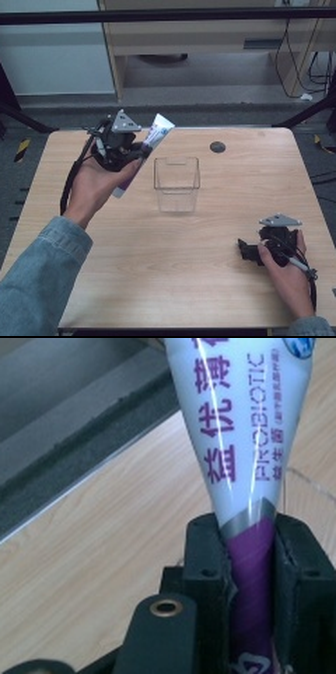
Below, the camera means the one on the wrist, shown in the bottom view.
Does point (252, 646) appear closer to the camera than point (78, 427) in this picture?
yes
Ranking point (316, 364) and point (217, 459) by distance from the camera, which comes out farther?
point (316, 364)
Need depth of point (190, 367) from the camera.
roughly 3.6 inches
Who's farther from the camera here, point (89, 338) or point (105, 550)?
point (89, 338)
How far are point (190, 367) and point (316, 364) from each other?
roughly 19.1 inches
